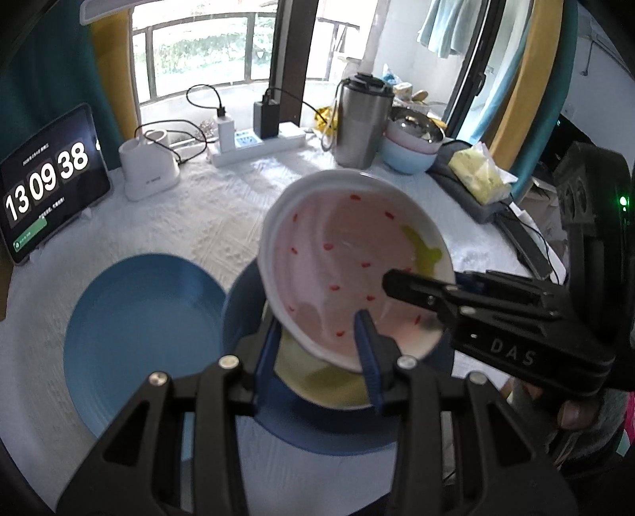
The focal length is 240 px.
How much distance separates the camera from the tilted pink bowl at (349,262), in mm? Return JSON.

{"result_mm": 172}

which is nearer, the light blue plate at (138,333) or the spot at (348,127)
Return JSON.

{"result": "light blue plate at (138,333)"}

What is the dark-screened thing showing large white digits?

It is a device displaying the time.

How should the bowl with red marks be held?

Grip its rim gently and keep it steady

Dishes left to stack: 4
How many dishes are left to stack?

There are 4 dishes left to stack.

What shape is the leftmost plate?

Round and flat

